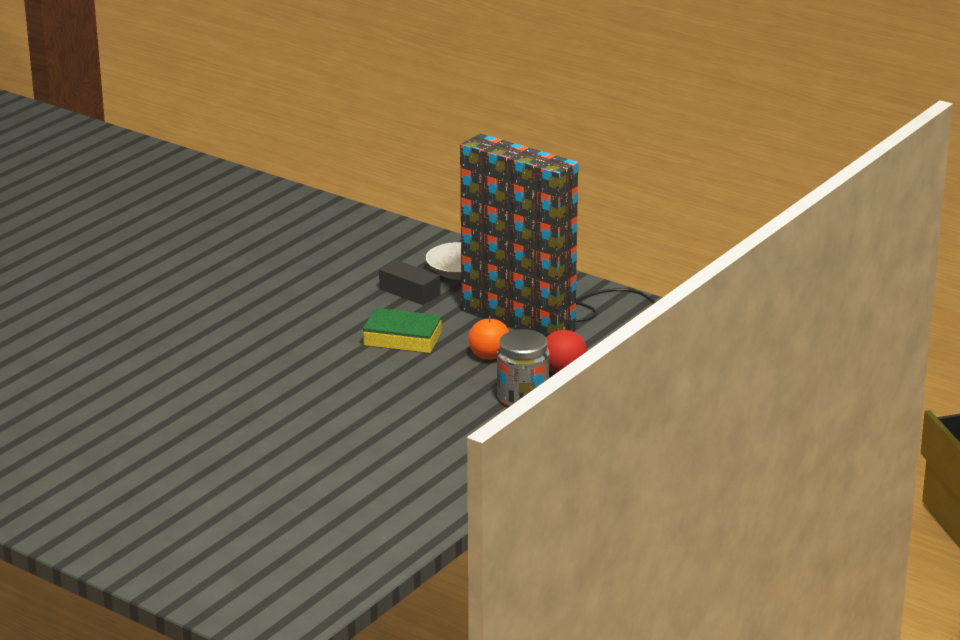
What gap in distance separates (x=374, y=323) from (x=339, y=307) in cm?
13.4

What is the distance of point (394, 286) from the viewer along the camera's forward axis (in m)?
3.828

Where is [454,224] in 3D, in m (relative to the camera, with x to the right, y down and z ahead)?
(-0.062, -0.231, 5.695)

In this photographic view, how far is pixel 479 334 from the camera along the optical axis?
142.21 inches

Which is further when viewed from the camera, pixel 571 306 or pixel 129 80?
pixel 129 80

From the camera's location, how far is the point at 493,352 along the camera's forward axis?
3615 mm

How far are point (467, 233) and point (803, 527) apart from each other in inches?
28.92

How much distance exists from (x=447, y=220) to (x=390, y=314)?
2.021 m

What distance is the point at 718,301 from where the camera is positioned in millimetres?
2937

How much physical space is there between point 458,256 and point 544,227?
35.5cm

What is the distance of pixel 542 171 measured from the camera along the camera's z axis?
356.7cm

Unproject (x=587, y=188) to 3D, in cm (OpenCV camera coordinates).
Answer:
(26.8, -32.8, 587.4)

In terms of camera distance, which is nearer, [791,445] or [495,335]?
[791,445]

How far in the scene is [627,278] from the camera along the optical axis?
214.13 inches

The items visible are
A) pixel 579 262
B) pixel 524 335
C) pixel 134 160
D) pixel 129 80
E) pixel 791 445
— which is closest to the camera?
pixel 791 445

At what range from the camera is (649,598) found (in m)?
3.010

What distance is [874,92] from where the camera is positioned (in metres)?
6.412

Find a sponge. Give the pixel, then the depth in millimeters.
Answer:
(402, 330), 3661 millimeters

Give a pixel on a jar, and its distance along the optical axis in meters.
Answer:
[521, 364], 3.467 meters
